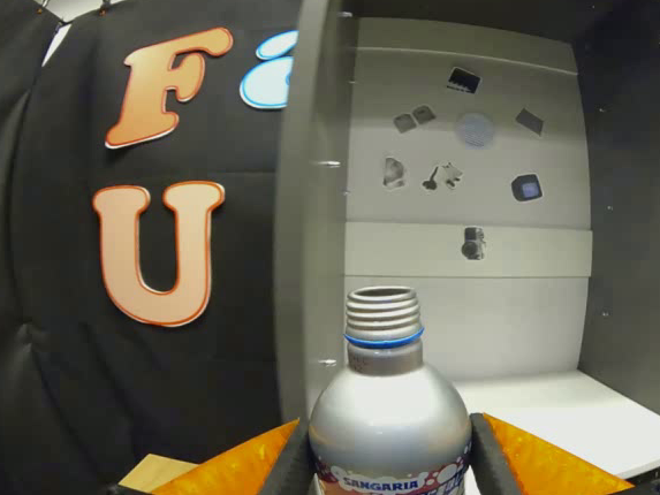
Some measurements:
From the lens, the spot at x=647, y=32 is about 9.6 inches away.
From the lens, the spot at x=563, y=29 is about 15.9 inches away.
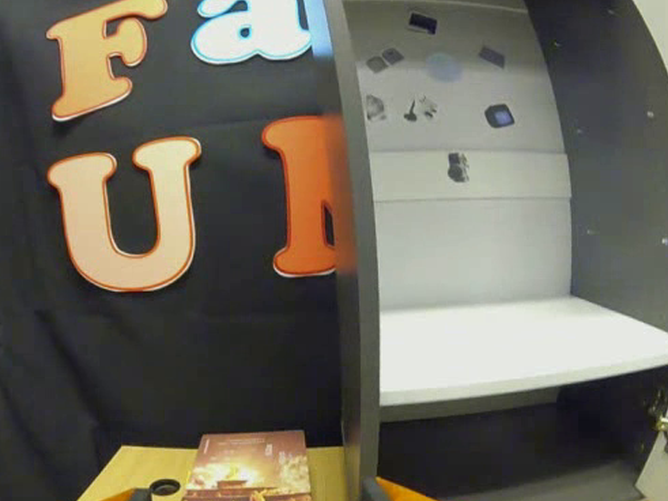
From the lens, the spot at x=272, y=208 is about 29.2 inches away.
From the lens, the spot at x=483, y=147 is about 24.1 inches away.
